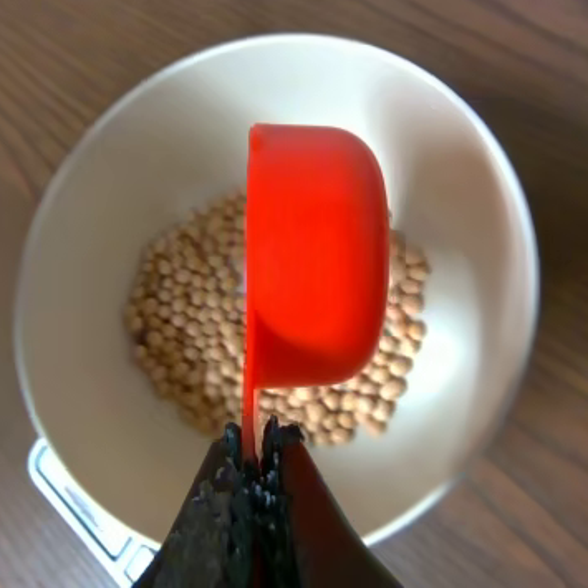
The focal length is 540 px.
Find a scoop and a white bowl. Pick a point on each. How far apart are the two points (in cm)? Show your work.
Scoop: at (318, 247), depth ≈ 9.5 cm
White bowl: at (156, 159), depth ≈ 21.7 cm
Offset across the image ≈ 6.5 cm
Depth offset = 21.7 - 9.5 = 12.2 cm
Straight-line distance = √(offset across the image² + depth offset²) = √(6.5² + 12.2²) = 13.8 cm
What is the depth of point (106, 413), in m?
0.20
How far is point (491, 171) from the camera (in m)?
0.15
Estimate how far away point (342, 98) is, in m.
0.18
